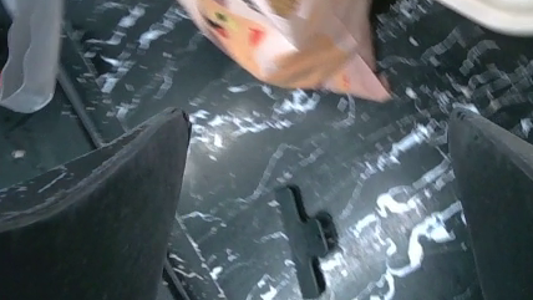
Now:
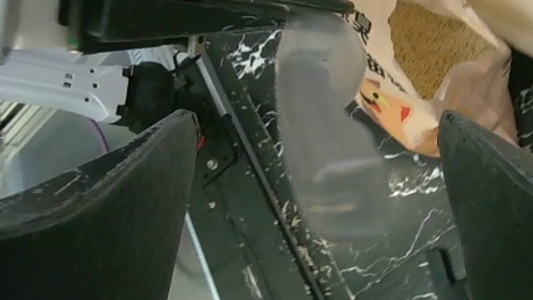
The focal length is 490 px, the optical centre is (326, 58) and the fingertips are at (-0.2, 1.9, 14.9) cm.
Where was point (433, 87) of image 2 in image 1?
[291, 3]
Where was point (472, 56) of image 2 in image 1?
out of view
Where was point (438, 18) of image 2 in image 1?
out of view
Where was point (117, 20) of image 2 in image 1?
out of view
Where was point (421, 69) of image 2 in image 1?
out of view
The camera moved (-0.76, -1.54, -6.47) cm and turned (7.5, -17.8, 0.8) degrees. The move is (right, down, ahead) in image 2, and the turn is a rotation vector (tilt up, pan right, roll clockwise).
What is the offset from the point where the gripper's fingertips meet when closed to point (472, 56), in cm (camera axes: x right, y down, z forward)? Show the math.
In image 1: out of view, so can't triangulate
Depth ≈ 36.5 cm
Right of the camera = (x - centre x) · depth / focal length = (472 - 326) · 36.5 / 490 = 10.9 cm
Down from the camera = (y - centre y) · depth / focal length = (56 - 58) · 36.5 / 490 = -0.1 cm
Offset = (right, down, depth) - fingertips = (10.9, -0.1, 36.5) - (-0.2, 1.9, 14.9) = (11.1, -2.0, 21.6) cm
Is that point where the fingertips would close? no
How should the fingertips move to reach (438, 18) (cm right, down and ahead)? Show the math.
In image 1: out of view, so can't triangulate
Depth ≈ 38.3 cm
Right of the camera = (x - centre x) · depth / focal length = (438 - 326) · 38.3 / 490 = 8.8 cm
Down from the camera = (y - centre y) · depth / focal length = (18 - 58) · 38.3 / 490 = -3.1 cm
Offset = (right, down, depth) - fingertips = (8.8, -3.1, 38.3) - (-0.2, 1.9, 14.9) = (9.0, -5.0, 23.4) cm
Is that point where the fingertips would close? no
